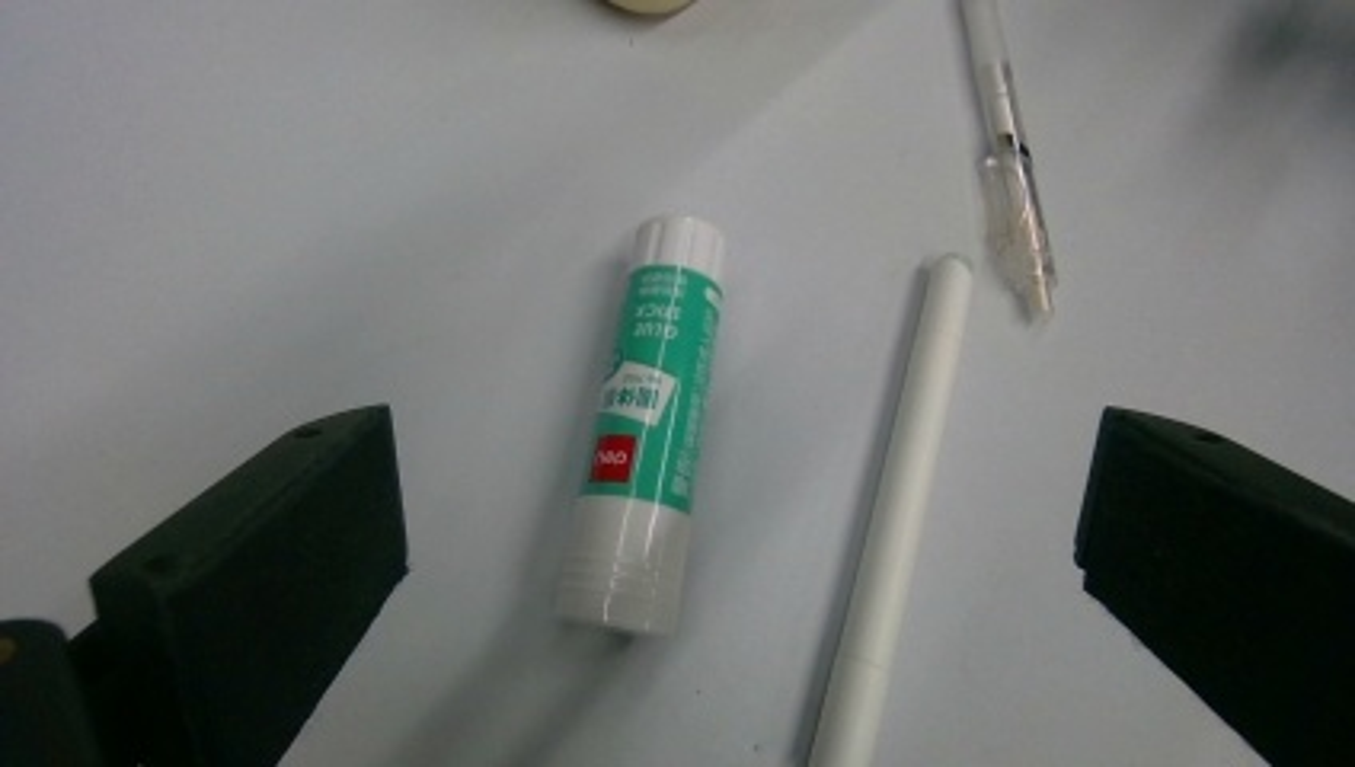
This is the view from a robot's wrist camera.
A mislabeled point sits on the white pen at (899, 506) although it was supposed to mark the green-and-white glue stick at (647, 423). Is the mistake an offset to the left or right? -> right
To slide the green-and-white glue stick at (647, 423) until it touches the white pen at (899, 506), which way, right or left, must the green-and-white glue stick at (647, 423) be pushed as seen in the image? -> right
